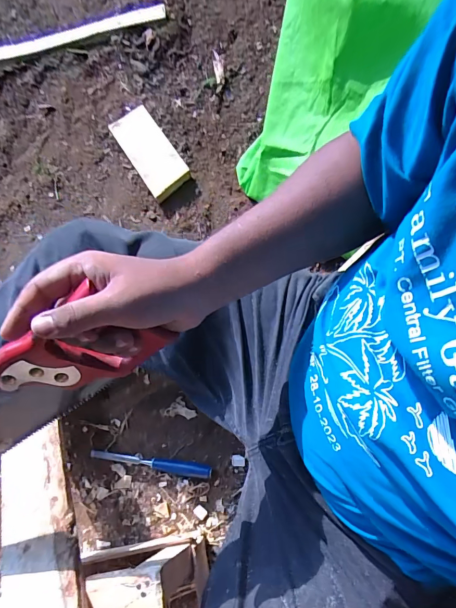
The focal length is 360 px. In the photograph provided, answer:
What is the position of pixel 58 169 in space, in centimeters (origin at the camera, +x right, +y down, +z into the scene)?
(-37.7, -27.7, 96.3)

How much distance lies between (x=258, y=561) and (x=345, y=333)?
0.268 meters

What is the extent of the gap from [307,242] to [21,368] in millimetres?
272

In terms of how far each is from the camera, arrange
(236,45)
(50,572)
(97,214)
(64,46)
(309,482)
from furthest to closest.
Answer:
(64,46)
(236,45)
(97,214)
(50,572)
(309,482)

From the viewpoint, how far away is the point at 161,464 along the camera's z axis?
0.595 meters

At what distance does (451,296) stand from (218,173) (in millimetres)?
699

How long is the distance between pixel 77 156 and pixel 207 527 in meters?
0.859

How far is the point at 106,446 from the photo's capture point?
2.085 feet

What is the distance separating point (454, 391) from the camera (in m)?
0.187

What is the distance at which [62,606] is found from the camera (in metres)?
0.340

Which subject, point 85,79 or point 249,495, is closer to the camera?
point 249,495

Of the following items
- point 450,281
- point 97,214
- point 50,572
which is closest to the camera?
point 450,281

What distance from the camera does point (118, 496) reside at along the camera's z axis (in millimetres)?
598

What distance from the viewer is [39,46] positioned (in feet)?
3.767

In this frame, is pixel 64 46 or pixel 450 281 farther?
pixel 64 46

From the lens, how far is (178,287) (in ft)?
0.974

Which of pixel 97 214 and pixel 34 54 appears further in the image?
pixel 34 54

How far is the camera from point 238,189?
817 mm

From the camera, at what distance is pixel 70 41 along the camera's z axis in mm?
1117

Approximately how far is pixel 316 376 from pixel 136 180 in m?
0.693

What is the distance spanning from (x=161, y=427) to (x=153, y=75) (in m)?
0.809

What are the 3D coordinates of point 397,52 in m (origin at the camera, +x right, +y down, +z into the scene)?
(0.216, -0.297, 0.519)

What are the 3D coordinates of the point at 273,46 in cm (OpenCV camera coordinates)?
(11.0, -53.3, 94.3)
